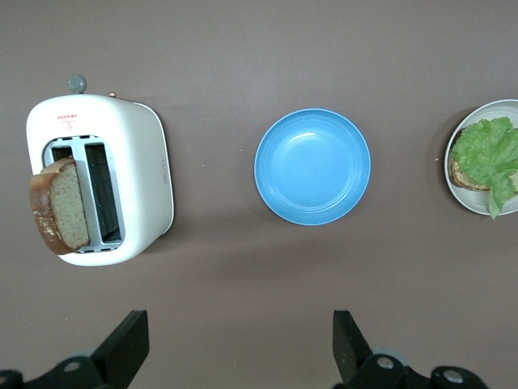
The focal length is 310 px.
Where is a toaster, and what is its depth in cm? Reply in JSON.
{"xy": [114, 138], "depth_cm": 38.5}
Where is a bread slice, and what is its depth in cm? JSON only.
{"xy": [57, 202], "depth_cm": 34.5}
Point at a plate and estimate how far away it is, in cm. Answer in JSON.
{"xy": [312, 168], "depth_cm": 55.0}
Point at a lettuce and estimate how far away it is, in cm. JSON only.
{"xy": [484, 151], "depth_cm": 52.7}
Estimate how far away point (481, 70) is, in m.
0.53
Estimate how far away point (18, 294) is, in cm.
59.0
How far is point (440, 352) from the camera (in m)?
0.62
